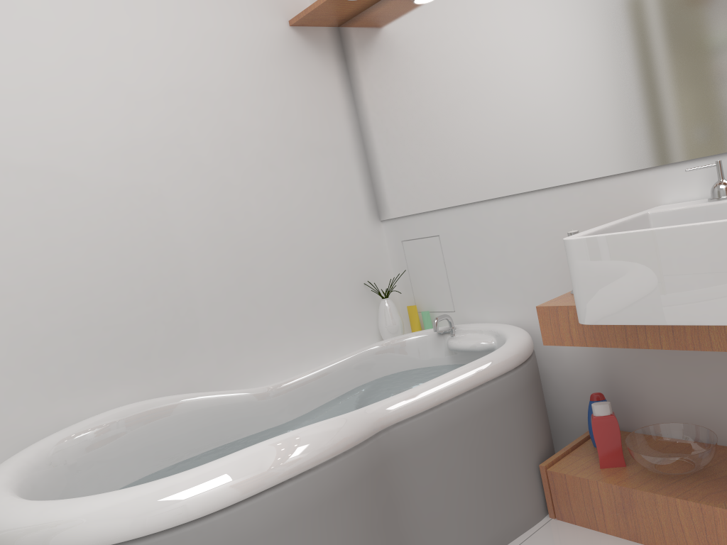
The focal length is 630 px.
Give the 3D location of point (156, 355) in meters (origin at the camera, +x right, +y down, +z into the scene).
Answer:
(-0.73, 0.29, 2.22)

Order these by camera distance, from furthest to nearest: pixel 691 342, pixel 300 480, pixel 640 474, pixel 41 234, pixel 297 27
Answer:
pixel 297 27
pixel 41 234
pixel 640 474
pixel 691 342
pixel 300 480

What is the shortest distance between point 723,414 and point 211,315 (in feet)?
5.70

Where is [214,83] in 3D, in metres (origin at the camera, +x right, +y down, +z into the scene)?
(-0.57, -0.73, 2.42)

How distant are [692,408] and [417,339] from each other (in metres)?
1.02

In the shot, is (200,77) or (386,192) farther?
(386,192)

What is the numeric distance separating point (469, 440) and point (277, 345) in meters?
0.95

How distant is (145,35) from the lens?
7.44 ft

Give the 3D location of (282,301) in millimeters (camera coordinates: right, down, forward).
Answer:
(-329, 116, 2548)

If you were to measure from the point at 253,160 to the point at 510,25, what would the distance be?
108 centimetres

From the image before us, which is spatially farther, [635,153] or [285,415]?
[285,415]

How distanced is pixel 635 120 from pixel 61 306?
1.89m

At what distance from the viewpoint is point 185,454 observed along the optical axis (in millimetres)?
2086

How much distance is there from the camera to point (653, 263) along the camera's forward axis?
1.39m

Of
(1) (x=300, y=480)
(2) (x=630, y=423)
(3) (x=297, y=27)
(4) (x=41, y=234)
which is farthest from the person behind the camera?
(3) (x=297, y=27)

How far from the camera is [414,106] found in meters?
2.57

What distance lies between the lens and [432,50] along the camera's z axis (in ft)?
7.99

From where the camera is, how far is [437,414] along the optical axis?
1.81 metres

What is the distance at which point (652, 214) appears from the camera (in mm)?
1790

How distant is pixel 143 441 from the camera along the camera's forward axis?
6.63ft

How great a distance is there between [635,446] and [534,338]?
1.85 feet

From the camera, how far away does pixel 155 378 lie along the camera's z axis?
2.21 m
